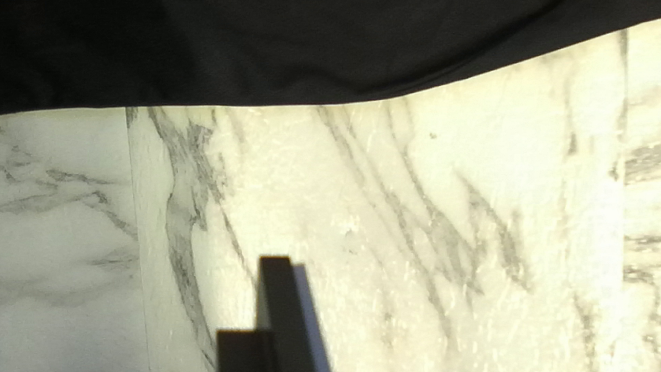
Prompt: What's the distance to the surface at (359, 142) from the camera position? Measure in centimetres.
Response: Roughly 55.8 cm from the viewpoint.

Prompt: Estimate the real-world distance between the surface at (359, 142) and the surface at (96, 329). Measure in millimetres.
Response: My estimate is 223 mm.

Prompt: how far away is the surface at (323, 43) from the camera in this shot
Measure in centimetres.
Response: 55.4 cm.

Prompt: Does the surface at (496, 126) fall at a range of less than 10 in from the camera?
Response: no

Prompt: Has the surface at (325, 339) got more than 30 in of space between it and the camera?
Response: no

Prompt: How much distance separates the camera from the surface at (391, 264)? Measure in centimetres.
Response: Depth: 56.3 cm.

